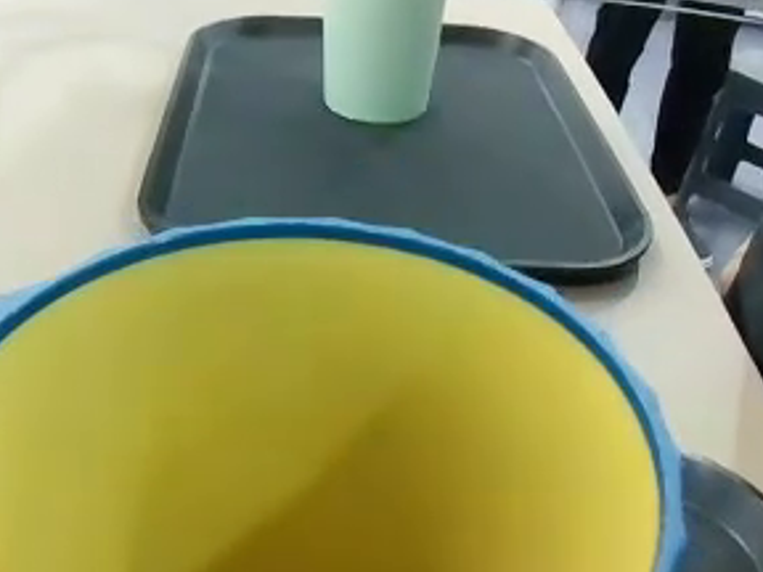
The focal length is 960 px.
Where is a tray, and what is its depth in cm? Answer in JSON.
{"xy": [507, 173], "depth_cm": 53.2}
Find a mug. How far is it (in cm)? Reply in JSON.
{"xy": [284, 517], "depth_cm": 15.2}
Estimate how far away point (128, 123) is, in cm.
57.5
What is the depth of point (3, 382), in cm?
11.2
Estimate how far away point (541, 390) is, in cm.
12.0
